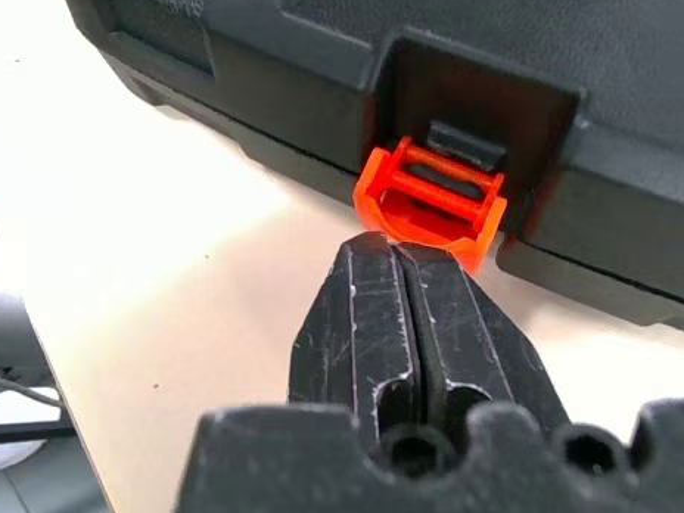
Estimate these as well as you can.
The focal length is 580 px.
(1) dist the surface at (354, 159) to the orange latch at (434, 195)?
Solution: 0.8 inches
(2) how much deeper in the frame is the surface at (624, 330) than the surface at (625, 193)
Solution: 1.6 inches
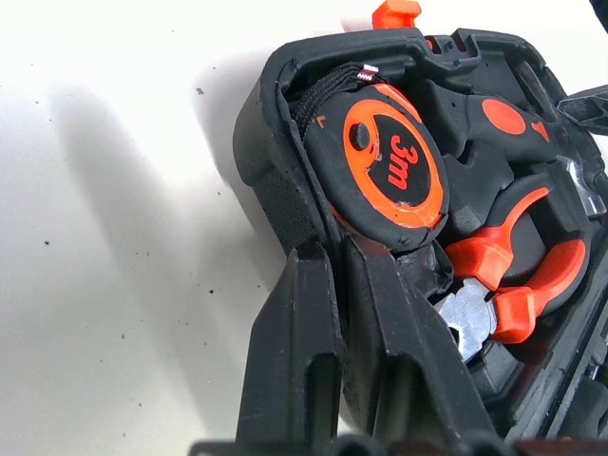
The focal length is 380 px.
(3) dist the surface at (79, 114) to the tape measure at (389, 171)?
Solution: 3.5 inches
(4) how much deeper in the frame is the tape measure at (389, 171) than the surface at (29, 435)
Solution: 1.3 inches
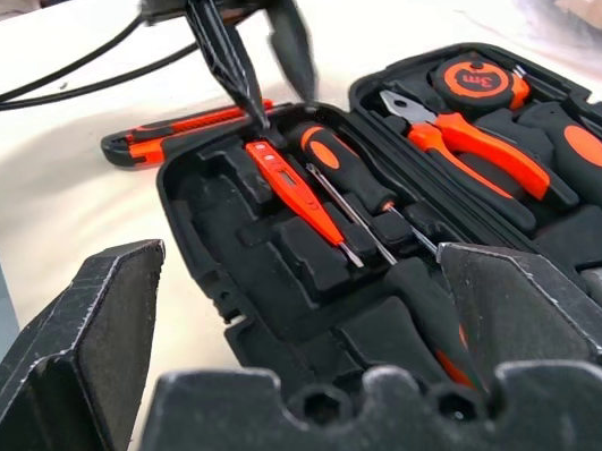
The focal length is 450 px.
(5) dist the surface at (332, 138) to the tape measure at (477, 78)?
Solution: 4.8 inches
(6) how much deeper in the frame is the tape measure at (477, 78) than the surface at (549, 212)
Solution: 2.9 inches
